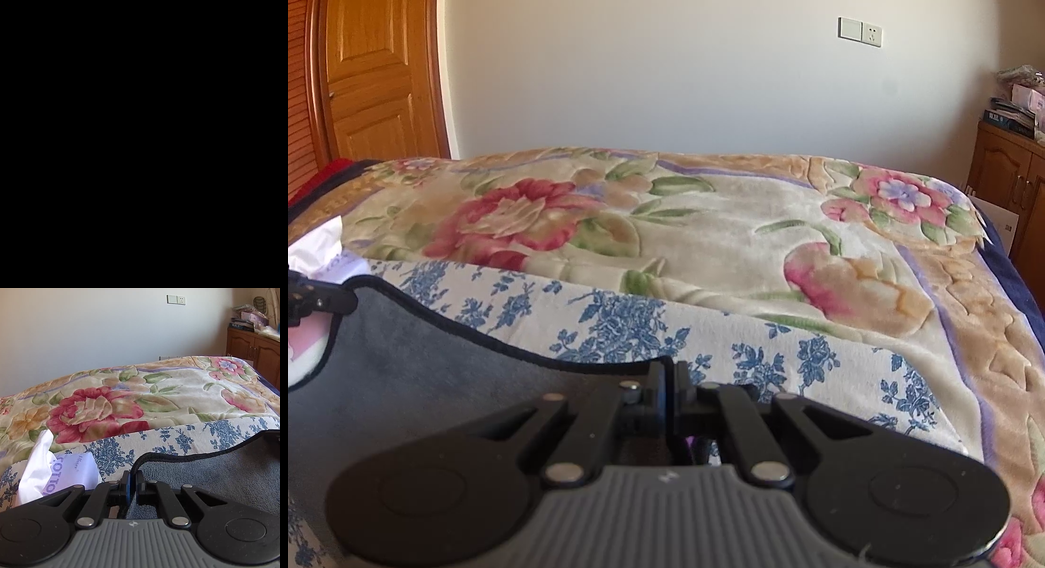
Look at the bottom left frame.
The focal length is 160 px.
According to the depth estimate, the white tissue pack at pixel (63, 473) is 6 inches from the camera.
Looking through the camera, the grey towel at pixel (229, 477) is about 8 inches away.
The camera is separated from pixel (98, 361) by 49 inches.
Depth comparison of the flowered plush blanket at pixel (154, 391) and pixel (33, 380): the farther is pixel (33, 380).
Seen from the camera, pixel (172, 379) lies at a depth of 21 inches.
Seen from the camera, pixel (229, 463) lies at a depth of 8 inches.
